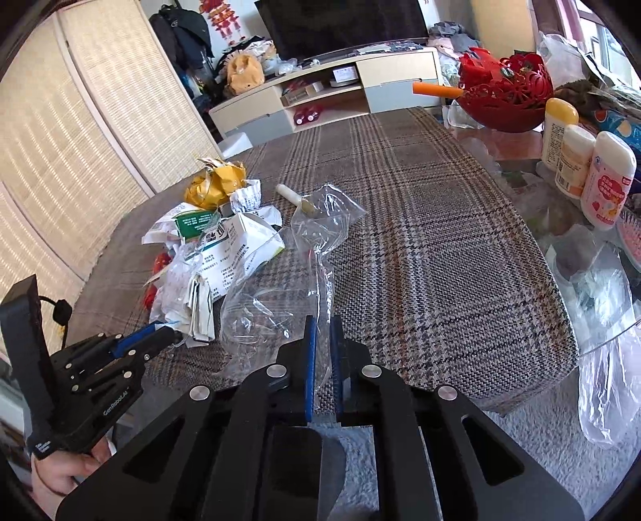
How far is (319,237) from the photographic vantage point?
0.25m

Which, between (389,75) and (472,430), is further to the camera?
(389,75)

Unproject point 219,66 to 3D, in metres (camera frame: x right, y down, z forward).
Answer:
(-0.734, -1.441, 1.260)

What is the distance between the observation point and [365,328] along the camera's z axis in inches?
7.05

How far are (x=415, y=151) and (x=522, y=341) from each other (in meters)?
0.28

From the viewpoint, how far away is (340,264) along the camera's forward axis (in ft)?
0.74

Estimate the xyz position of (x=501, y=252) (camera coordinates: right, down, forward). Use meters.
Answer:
(0.159, -0.010, 0.173)

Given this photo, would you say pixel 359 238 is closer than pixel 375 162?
Yes

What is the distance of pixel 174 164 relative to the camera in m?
0.88

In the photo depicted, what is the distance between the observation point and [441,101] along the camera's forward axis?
112.5 cm

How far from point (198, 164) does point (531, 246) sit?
1.24m

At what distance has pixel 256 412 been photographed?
0.06m

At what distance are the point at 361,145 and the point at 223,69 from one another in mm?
1598

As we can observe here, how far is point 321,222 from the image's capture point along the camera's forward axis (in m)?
0.26

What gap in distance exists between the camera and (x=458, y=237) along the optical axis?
0.20 meters

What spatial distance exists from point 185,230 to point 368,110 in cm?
146.9

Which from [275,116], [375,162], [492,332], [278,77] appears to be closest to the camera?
[492,332]

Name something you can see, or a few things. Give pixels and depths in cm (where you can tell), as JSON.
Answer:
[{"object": "white stick", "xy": [294, 197], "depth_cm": 30.7}, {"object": "clear plastic bag", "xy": [280, 295]}]
